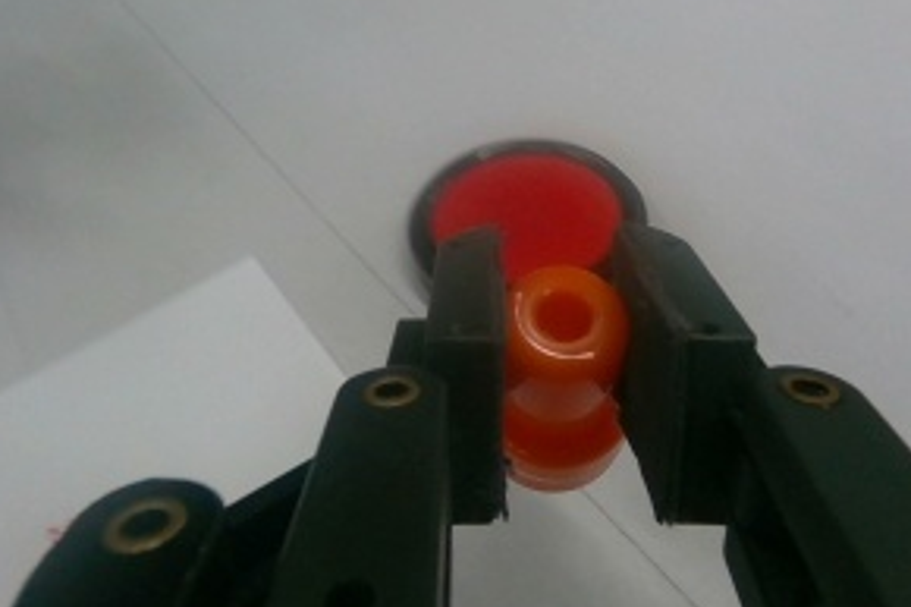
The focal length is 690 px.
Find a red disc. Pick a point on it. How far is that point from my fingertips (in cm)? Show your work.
Where the fingertips would meet: pixel (552, 284), depth ~ 11.2 cm
Red disc: pixel (535, 193), depth ~ 20.6 cm
Ahead = object depth - fingertip depth = 20.6 - 11.2 = 9.4 cm
Right of the fingertips ~ 0.2 cm
Down from the fingertips ~ -2.2 cm
Total distance = sqrt(ahead**2 + right**2 + down**2) = sqrt(9.4**2 + 0.2**2 + (-2.2)**2) = 9.7 cm
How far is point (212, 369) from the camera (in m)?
0.18
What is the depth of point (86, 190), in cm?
24.3
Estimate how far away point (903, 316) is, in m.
0.18
